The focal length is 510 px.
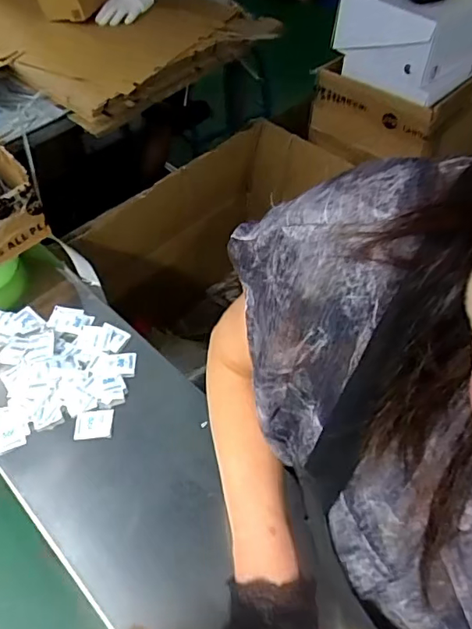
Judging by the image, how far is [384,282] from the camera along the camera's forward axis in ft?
0.744

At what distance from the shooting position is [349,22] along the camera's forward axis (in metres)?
1.014

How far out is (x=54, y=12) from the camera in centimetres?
118.9

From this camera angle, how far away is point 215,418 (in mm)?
431

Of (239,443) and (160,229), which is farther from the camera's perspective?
(160,229)

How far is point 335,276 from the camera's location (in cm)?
24.2

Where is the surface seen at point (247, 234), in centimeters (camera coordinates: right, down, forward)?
(0.7, -5.0, 31.1)

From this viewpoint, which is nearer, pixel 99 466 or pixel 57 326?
pixel 99 466

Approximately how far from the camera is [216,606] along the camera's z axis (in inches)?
21.30

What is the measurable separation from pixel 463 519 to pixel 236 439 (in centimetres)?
24.3

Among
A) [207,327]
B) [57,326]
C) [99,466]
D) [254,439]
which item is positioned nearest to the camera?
[254,439]

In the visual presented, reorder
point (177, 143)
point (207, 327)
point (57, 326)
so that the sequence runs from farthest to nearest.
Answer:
point (177, 143) > point (207, 327) > point (57, 326)

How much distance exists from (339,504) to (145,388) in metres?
0.426

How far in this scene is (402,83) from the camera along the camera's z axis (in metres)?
0.996

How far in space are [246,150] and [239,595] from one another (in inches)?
43.78

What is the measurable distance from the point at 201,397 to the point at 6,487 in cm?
25.6

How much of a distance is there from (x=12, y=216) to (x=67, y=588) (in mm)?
477

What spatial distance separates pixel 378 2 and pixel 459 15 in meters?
0.152

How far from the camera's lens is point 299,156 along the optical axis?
1367 mm

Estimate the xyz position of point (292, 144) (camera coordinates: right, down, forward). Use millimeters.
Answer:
(150, -451, 1315)

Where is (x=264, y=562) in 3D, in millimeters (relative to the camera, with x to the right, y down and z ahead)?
(20, 181, 392)

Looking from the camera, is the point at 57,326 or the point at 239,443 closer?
the point at 239,443

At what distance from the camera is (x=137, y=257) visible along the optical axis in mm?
1347
